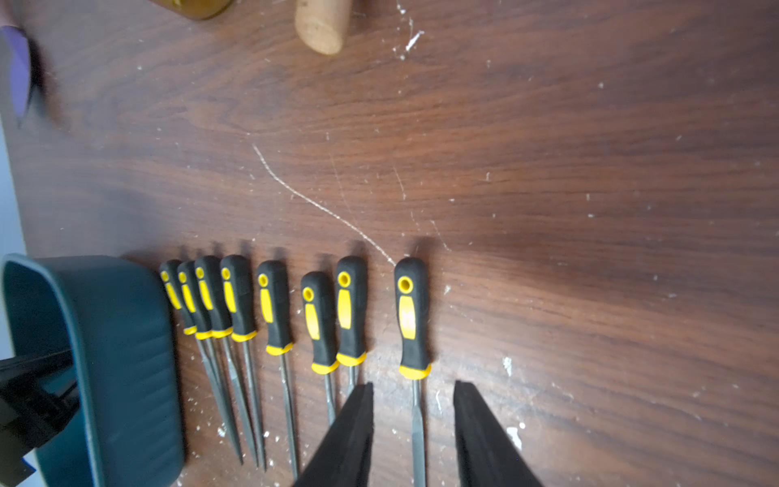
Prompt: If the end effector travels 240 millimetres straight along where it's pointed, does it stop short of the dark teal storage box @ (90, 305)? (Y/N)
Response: N.

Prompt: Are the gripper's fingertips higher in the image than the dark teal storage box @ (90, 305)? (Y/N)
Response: N.

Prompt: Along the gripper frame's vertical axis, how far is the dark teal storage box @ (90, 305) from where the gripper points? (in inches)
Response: Move 2.0 inches down.

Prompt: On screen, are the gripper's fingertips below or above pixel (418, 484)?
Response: The gripper's fingertips appear above pixel (418, 484) in the photo.

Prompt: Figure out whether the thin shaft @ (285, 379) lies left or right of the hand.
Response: From what I can see, left.

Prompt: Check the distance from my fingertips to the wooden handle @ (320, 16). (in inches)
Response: I'd put it at 6.1 inches.

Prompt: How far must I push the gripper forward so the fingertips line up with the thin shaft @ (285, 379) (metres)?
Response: That'd be 0.078 metres.

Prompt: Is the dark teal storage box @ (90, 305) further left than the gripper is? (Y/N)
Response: Y.

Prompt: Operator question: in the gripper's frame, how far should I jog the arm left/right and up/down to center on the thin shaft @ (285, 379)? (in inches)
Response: It's 3.6 inches left and 3.4 inches down.

